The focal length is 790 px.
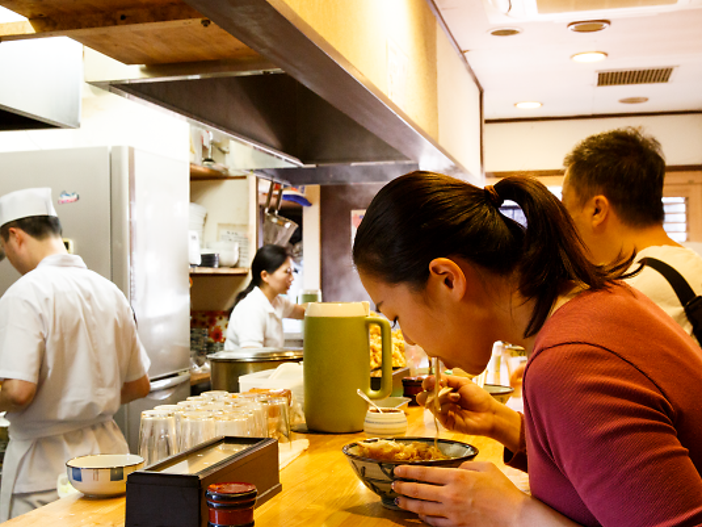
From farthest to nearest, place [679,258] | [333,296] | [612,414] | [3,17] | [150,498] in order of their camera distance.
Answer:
[333,296]
[3,17]
[679,258]
[150,498]
[612,414]

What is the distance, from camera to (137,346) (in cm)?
339

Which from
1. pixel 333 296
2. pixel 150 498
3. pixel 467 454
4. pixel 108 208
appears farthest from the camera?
pixel 333 296

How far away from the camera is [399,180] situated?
1159 mm

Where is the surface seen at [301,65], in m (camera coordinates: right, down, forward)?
(-0.12, -0.49, 1.94)

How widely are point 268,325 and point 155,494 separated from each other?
13.0 feet

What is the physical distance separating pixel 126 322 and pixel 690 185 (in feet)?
16.3

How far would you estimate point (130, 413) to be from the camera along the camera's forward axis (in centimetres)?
427

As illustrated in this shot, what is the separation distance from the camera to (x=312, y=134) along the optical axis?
10.5ft

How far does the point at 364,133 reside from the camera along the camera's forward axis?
10.6 feet

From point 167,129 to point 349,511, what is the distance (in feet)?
13.7

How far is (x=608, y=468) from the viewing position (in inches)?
35.2

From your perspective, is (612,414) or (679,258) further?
(679,258)

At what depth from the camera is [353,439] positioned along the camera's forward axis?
1.96m

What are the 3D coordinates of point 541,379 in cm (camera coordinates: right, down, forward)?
(23, 14, 95)

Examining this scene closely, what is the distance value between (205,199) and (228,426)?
438 centimetres

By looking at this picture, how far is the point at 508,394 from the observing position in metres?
2.29

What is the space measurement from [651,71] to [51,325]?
408cm

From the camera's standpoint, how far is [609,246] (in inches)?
97.3

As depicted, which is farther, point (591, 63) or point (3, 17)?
point (591, 63)

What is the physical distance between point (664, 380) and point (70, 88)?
118 inches

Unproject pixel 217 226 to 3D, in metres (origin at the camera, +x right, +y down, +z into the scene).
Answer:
(-0.97, -0.27, 5.76)

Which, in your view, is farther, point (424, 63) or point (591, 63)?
point (591, 63)
